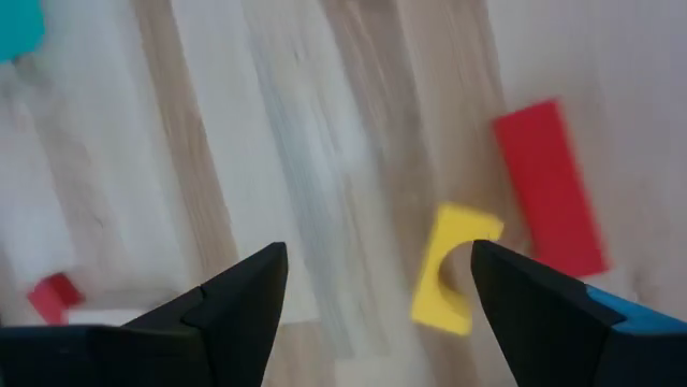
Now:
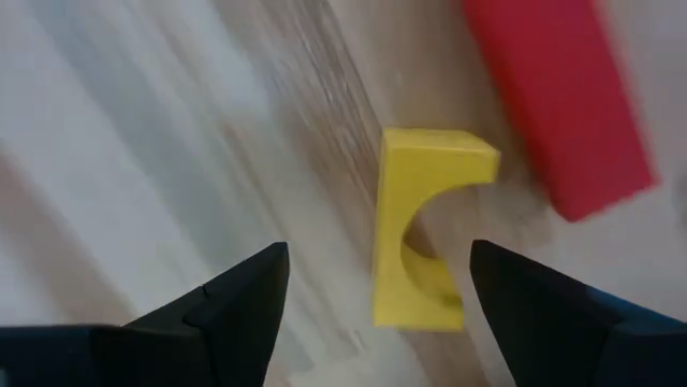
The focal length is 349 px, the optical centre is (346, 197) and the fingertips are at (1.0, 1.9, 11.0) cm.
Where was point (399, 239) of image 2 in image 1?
[436, 267]
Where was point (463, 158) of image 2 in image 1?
[483, 222]
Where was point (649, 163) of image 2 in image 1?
[601, 249]
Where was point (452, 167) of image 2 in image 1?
[475, 226]
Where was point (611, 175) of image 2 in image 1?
[575, 252]
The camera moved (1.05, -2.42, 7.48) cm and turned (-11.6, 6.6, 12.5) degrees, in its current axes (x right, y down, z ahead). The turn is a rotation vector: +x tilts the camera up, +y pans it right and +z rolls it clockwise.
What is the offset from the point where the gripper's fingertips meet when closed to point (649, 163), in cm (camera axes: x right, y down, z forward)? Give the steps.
Match in image 1: (601, 249)
Lens distortion: small
With the camera's turn undone = (601, 249) rotated by (11.6, -6.6, -12.5) degrees = (543, 129)
Parallax in x = 543 - 649 = -106 px
Pixels from centre = 543 - 346 = 197 px
Depth = (focal length · move right - pixels from centre · move ahead) / parallax = (349 · 1.05 - 197 · 7.48) / (-106) = (366.45 - 1473.56) / (-106) = -1107.11 / (-106) = 10.4 cm
Right of the camera ≈ 9.2 cm
Down from the camera ≈ -1.0 cm
Offset = (right, down, depth) - fingertips = (9.2, -1.0, 10.4) - (1.0, 1.9, 11.0) = (8.2, -2.9, -0.6) cm
If I closed now, would that point be between the fingertips? no
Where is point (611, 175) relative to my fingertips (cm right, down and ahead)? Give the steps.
Match in image 1: (575, 252)
Lens distortion: small
With the camera's turn undone = (575, 252) rotated by (11.6, -6.6, -12.5) degrees = (521, 137)
Parallax in x = 521 - 611 = -90 px
Pixels from centre = 521 - 346 = 175 px
Depth = (focal length · move right - pixels from centre · move ahead) / parallax = (349 · 1.05 - 175 · 7.48) / (-90) = (366.45 - 1309) / (-90) = -942.55 / (-90) = 10.5 cm
Right of the camera = (x - centre x) · depth / focal length = (611 - 346) · 10.5 / 349 = 8.0 cm
Down from the camera = (y - centre y) · depth / focal length = (175 - 197) · 10.5 / 349 = -0.7 cm
Offset = (right, down, depth) - fingertips = (8.0, -0.7, 10.5) - (1.0, 1.9, 11.0) = (7.0, -2.6, -0.5) cm
If I closed now, would that point be between the fingertips? no
